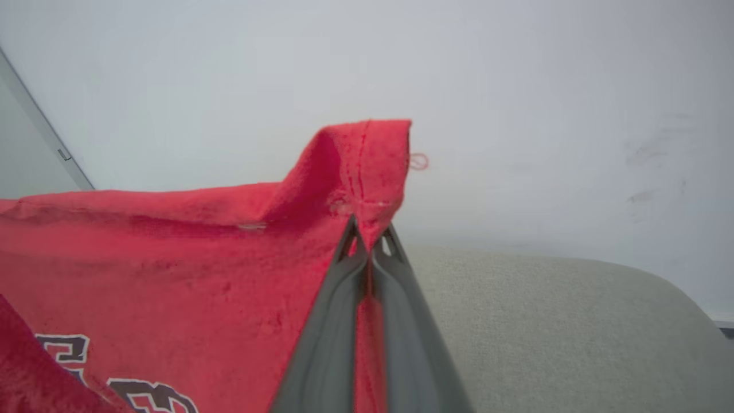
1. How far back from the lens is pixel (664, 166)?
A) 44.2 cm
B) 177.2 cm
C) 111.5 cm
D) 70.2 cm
A
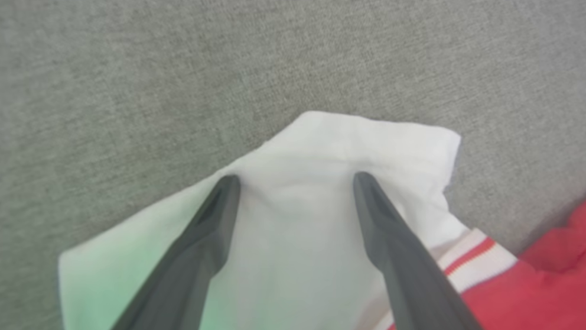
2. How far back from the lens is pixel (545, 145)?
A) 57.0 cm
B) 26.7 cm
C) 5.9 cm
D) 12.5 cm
D
